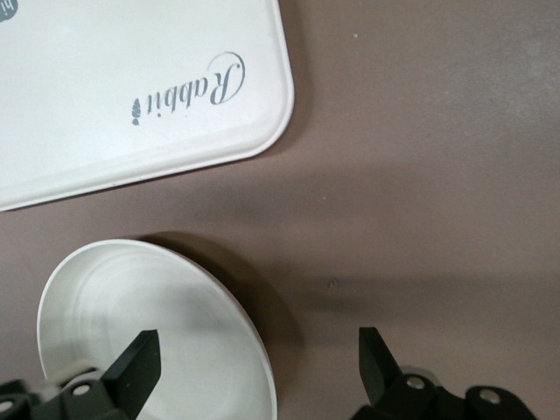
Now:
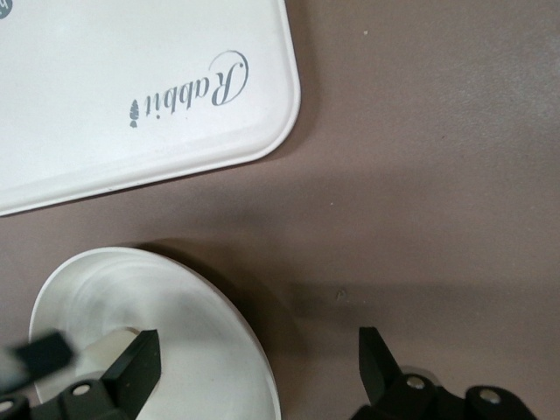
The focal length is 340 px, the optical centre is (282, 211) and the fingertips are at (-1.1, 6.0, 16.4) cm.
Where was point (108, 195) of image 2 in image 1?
[112, 190]
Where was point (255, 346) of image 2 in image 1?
[254, 335]
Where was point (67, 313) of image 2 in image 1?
[73, 303]
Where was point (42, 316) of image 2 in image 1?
[49, 306]
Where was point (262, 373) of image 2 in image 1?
[259, 359]
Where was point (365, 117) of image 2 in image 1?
[355, 116]
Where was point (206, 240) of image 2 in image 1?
[206, 232]
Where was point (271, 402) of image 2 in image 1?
[268, 387]
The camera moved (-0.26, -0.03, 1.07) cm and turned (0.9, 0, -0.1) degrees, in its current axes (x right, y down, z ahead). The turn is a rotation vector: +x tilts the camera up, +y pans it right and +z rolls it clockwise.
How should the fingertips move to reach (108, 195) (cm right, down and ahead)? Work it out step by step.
Match in image 1: (112, 190)
Lens distortion: small
Without the rotation = (112, 190) rotated by (-0.9, 0, 0.1) degrees = (112, 195)
Disparity in x = 112 - 108 = 4 px, too small to triangulate
Estimated depth ≈ 23.7 cm
Right of the camera = (x - centre x) · depth / focal length = (108 - 282) · 23.7 / 340 = -12.1 cm
Down from the camera = (y - centre y) · depth / focal length = (195 - 211) · 23.7 / 340 = -1.1 cm
From the fingertips = (right, down, depth) - fingertips = (-12.1, -1.1, 23.7) - (-1.1, 6.0, 16.4) = (-11.0, -7.1, 7.3) cm
Between the fingers? no
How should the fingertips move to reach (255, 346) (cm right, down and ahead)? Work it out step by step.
Match in image 1: (254, 335)
Lens distortion: small
Without the rotation = (254, 335) rotated by (-0.9, 0, 0.1) degrees = (254, 341)
Disparity in y = 341 - 346 = -5 px, too small to triangulate
Estimated depth ≈ 19.1 cm
Right of the camera = (x - centre x) · depth / focal length = (255 - 282) · 19.1 / 340 = -1.5 cm
Down from the camera = (y - centre y) · depth / focal length = (346 - 211) · 19.1 / 340 = 7.6 cm
From the fingertips = (right, down, depth) - fingertips = (-1.5, 7.6, 19.1) - (-1.1, 6.0, 16.4) = (-0.4, 1.6, 2.7) cm
Between the fingers? no
